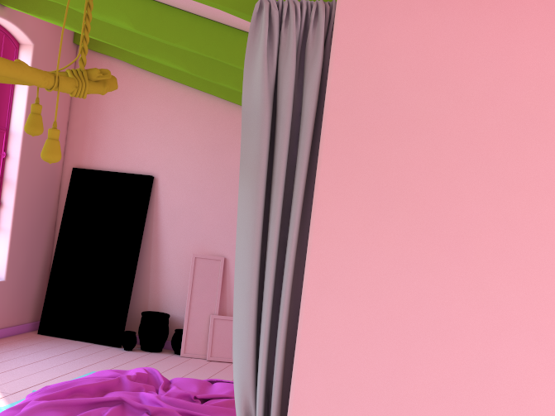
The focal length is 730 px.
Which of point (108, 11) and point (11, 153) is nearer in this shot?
point (108, 11)

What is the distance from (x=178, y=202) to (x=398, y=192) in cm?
679

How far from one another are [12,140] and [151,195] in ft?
6.06

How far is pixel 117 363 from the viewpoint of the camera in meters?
8.25

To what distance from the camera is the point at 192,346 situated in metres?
9.07

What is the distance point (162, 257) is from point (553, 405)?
7187mm

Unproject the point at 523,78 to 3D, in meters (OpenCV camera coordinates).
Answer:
(0.94, -0.49, 2.82)

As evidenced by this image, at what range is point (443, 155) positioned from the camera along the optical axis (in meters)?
2.88

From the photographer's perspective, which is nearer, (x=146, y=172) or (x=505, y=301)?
(x=505, y=301)

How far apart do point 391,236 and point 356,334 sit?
16.3 inches

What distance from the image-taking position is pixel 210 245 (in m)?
9.35

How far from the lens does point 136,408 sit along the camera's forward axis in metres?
5.00

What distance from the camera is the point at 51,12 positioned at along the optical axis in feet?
25.9

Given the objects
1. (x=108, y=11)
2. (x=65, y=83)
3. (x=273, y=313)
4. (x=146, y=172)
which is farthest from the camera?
(x=146, y=172)

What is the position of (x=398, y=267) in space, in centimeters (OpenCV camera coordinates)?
(47, 23, 290)

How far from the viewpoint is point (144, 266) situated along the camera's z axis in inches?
375

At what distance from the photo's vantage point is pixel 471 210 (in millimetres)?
2847

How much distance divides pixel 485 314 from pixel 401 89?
36.7 inches

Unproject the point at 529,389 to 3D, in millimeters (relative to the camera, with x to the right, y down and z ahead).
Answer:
(946, 683, 2777)

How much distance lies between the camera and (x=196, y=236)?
9.40 metres

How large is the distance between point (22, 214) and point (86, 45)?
5.62 m

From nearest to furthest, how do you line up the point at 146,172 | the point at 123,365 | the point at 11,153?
the point at 123,365 → the point at 11,153 → the point at 146,172

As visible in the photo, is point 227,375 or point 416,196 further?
point 227,375
